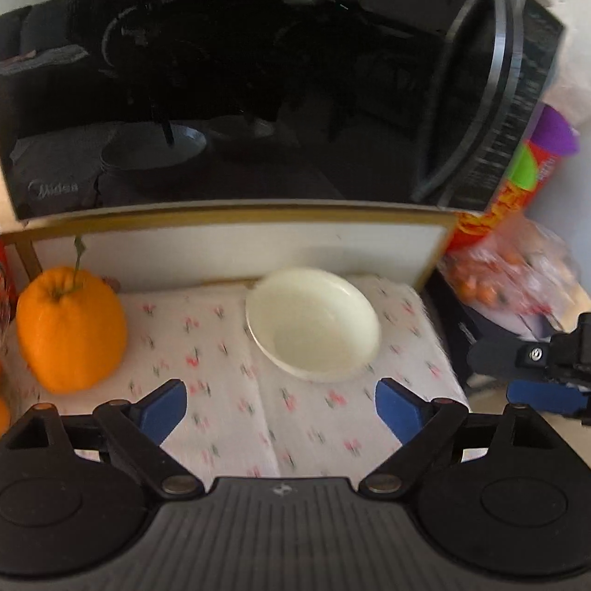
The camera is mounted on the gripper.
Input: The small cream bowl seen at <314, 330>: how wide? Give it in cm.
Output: 11.9 cm
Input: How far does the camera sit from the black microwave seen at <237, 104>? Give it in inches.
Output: The camera is 7.9 in from the black microwave seen at <237, 104>.
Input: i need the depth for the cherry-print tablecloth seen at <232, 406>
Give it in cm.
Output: I'd estimate 27.1 cm.
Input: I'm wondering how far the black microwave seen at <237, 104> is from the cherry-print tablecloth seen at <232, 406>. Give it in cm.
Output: About 22.7 cm, straight-line.
